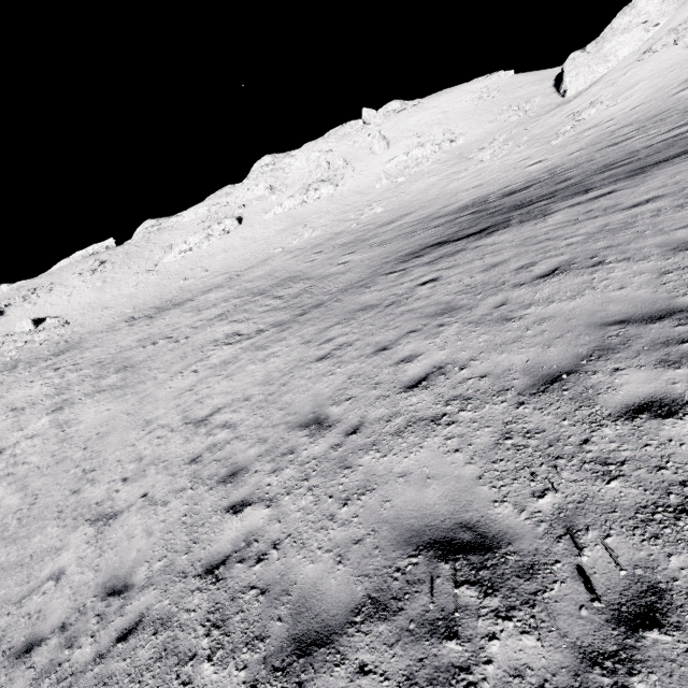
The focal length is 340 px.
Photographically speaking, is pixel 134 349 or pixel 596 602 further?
pixel 134 349

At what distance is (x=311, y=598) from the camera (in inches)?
146

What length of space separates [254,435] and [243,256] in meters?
39.7

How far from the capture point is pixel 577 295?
6234mm

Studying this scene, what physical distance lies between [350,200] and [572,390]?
44.5m

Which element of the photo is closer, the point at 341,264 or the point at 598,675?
the point at 598,675

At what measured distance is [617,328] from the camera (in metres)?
4.89

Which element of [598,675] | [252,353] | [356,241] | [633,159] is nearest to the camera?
[598,675]

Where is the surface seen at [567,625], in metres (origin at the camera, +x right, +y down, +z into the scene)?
(1.60, 2.02, 2.47)

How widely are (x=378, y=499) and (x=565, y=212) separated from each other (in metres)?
11.9

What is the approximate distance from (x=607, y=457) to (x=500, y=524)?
124cm

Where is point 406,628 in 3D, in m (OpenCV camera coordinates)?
(0.54, 2.46, 2.98)

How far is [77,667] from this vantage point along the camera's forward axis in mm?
4703

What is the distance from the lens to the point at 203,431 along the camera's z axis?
32.2ft

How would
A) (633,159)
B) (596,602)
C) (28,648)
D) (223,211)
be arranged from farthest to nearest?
(223,211)
(633,159)
(28,648)
(596,602)

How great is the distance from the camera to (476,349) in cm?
616

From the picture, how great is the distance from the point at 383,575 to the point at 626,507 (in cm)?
230

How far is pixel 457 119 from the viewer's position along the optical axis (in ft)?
154

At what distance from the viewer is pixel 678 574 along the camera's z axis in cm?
240

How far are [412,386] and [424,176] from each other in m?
40.3

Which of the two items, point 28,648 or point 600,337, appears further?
point 28,648

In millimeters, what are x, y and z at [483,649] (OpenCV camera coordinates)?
(1048, 2303, 2590)

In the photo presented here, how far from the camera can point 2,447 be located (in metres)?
18.4
